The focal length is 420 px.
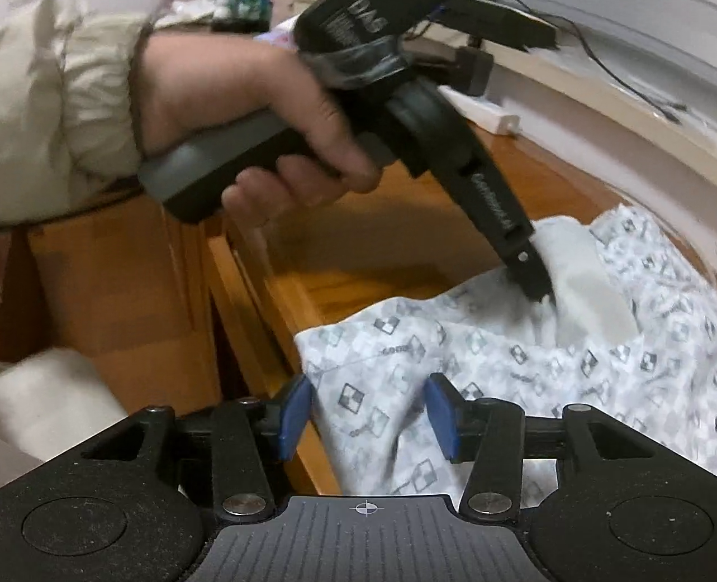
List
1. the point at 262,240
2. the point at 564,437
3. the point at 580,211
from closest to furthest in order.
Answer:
the point at 564,437
the point at 262,240
the point at 580,211

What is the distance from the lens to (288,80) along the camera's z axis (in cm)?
15.3

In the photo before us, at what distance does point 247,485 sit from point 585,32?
2.194ft

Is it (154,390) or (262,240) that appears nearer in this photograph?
(262,240)

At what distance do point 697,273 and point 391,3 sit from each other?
1.199 feet

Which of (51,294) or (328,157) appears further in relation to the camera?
(51,294)

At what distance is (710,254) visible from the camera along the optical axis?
0.34 meters

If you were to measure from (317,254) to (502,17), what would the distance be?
1.562 ft

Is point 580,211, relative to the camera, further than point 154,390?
No

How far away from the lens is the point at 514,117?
19.37 inches

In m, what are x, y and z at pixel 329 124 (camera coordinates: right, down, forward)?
(-0.012, -0.067, 0.157)

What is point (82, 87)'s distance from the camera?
0.511 feet

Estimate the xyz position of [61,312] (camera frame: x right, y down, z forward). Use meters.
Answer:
(-0.941, 0.072, 1.080)

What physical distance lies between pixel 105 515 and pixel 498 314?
200 millimetres

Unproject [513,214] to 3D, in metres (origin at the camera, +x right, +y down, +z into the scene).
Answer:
(0.060, -0.030, 0.153)

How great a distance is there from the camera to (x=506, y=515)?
0.05 metres

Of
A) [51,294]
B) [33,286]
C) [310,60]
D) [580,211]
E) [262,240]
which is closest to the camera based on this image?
[310,60]

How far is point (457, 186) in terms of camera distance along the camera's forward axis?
0.494 ft

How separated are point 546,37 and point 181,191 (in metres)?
0.57

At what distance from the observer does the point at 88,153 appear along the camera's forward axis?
0.18 m

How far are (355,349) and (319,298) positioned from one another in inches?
2.65

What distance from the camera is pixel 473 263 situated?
0.26 meters

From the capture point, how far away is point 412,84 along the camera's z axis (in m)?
0.14
